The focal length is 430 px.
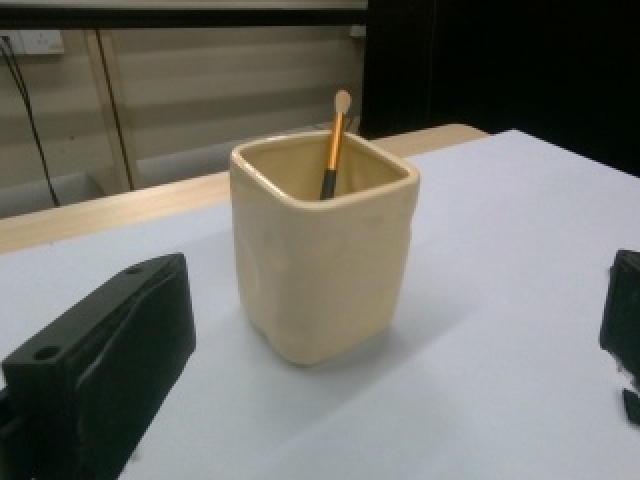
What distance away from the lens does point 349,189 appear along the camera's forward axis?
10.91 inches

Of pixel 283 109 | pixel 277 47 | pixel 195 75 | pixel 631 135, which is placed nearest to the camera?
pixel 631 135

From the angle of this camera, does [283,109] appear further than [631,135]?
Yes

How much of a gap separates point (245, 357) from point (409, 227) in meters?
0.121

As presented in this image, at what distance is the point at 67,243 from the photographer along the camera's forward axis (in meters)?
0.342

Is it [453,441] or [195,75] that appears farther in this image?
[195,75]

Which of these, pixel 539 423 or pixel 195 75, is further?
pixel 195 75

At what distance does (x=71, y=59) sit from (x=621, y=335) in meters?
1.416

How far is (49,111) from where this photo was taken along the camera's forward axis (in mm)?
1221

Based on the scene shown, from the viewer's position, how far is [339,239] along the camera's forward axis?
0.653 feet

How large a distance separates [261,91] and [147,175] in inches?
20.36

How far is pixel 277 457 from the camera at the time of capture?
8.13 inches

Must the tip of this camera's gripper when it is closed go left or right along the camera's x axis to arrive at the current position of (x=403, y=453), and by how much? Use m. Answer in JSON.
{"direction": "right", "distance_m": 0.022}

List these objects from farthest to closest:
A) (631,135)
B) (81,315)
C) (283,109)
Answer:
(283,109)
(631,135)
(81,315)

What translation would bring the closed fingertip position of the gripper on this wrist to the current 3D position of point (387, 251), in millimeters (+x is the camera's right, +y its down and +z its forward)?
(16, -1, 113)

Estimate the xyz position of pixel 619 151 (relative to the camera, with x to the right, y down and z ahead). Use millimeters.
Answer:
(704, -210, 962)

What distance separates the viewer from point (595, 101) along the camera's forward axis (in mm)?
979

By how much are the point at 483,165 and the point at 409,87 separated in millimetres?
1028

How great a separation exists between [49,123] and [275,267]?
1289 mm

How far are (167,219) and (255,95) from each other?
1305mm

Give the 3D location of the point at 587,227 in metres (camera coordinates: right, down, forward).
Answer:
(0.261, -0.013, 0.402)

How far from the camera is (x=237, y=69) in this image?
148.9 cm

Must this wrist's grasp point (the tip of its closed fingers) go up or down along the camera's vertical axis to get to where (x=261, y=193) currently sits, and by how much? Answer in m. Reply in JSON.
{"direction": "up", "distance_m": 0.029}

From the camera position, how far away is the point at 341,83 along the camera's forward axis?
178.3 cm

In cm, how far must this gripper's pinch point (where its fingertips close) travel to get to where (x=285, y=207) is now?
9.0

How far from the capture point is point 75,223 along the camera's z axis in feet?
1.325

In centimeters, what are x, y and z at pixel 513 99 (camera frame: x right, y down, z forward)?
(54.5, -39.8, 117.8)
